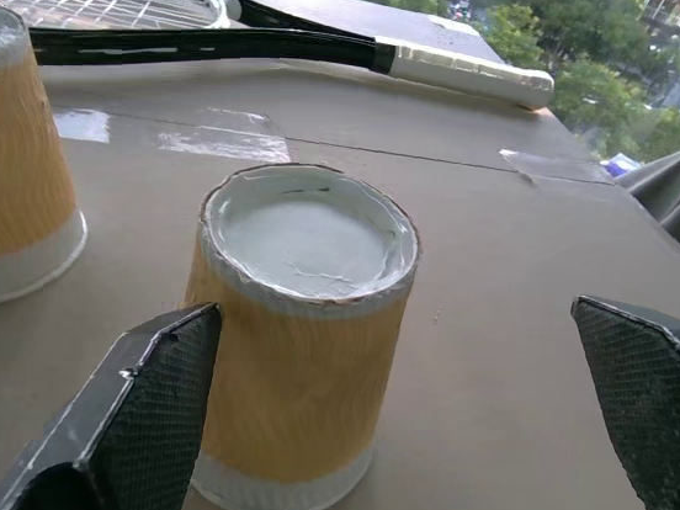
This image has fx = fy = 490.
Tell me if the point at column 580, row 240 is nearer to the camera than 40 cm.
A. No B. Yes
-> B. Yes
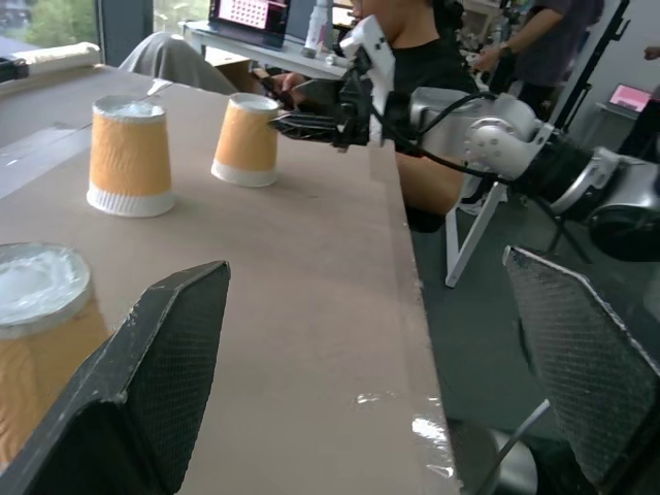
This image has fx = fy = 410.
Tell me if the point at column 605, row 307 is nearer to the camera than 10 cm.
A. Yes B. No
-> A. Yes
